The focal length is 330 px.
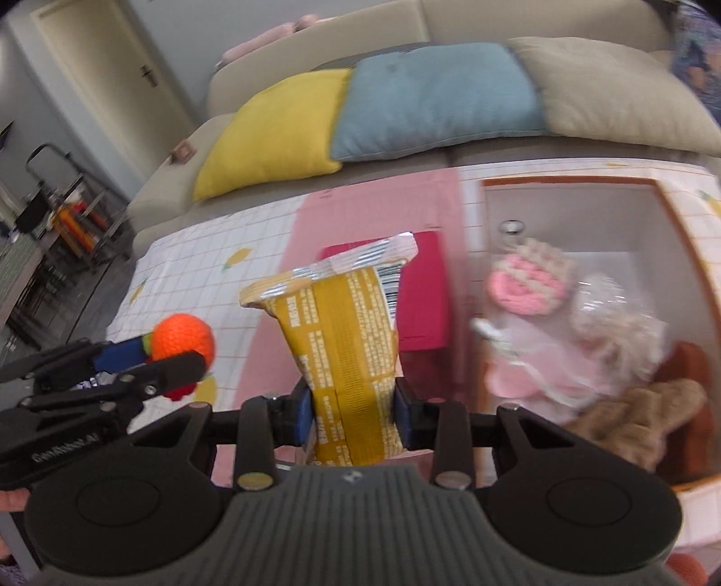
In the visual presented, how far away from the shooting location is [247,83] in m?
1.134

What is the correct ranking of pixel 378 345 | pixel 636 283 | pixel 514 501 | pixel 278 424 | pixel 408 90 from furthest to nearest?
1. pixel 408 90
2. pixel 636 283
3. pixel 378 345
4. pixel 278 424
5. pixel 514 501

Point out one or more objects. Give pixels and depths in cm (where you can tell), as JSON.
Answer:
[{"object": "yellow snack packet", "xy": [345, 343], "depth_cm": 11.4}, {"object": "brown plush", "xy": [631, 419]}]

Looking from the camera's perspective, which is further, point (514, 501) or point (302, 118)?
point (302, 118)

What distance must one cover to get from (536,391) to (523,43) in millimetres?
785

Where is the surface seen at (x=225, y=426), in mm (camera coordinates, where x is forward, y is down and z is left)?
(84, 34, 36)

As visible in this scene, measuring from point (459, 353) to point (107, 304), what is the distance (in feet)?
7.250

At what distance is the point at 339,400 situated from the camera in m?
0.116

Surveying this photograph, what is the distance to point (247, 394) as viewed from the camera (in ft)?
1.322

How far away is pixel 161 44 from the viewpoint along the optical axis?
1.115 m

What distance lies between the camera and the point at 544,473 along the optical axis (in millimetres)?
54

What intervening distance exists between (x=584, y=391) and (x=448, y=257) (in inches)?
10.01

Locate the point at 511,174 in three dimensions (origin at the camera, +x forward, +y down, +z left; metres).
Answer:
(0.447, -0.196, -0.235)

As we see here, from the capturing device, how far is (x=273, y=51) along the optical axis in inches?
41.20

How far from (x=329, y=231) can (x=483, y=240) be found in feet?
0.798

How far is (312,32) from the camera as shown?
0.969m

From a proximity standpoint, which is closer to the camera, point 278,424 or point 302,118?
point 278,424

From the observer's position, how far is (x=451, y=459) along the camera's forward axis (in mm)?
64
